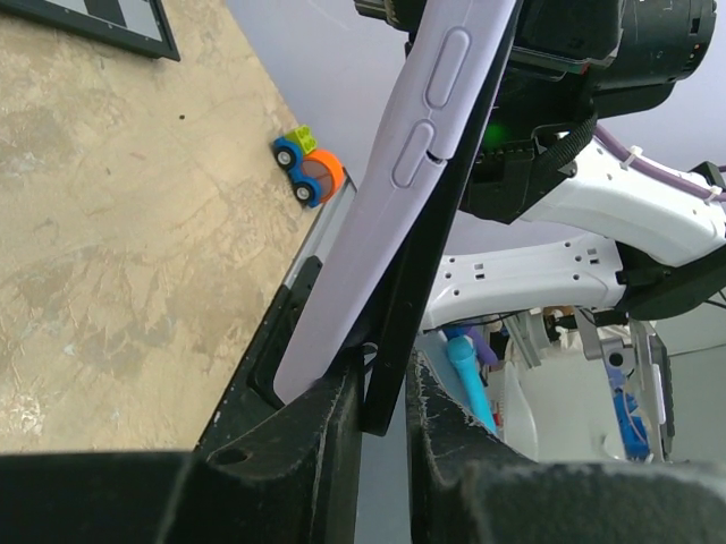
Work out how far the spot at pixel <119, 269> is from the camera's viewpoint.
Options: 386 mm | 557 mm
386 mm
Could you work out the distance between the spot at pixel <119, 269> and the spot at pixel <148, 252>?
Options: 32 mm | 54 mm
32 mm
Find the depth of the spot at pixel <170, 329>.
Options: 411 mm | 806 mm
411 mm
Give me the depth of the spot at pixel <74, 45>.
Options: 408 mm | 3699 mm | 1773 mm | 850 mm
408 mm
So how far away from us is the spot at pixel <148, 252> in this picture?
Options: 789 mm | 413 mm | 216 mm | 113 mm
413 mm
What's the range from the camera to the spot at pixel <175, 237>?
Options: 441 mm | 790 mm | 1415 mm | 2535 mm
441 mm
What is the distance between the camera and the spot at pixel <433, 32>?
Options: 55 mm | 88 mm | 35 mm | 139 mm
88 mm
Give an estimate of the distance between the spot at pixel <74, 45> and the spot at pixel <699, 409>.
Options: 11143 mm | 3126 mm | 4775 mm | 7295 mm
3126 mm
